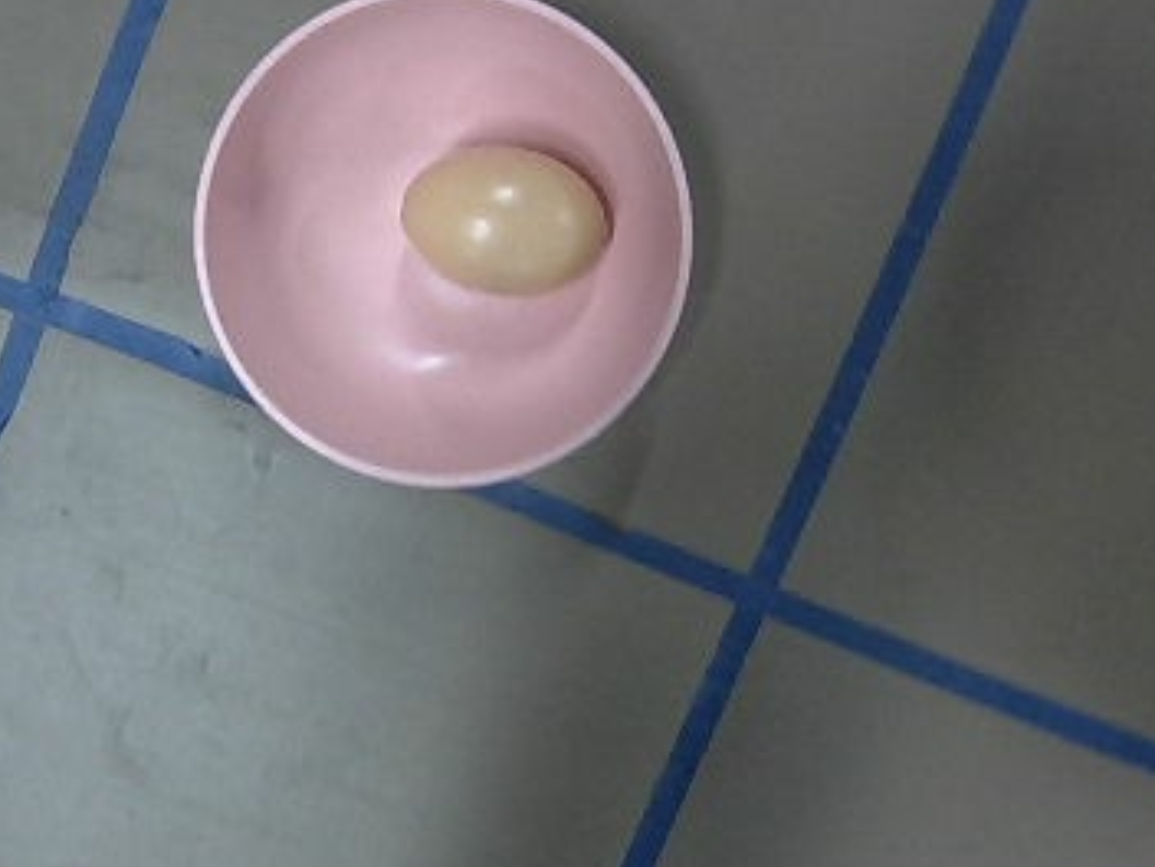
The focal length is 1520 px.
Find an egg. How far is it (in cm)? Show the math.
Pixel: (500, 218)
Opposite edges: (401, 220), (608, 220)
Apparent size = 608 − 401 = 207 px
Physical size ≈ 6.0 cm
Distance = focal length × physical size / apparent size = 1520 × 6.0 / 207 = 44.1 cm
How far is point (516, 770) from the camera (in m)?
0.482
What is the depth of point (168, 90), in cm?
46.6
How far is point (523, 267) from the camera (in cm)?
43.4
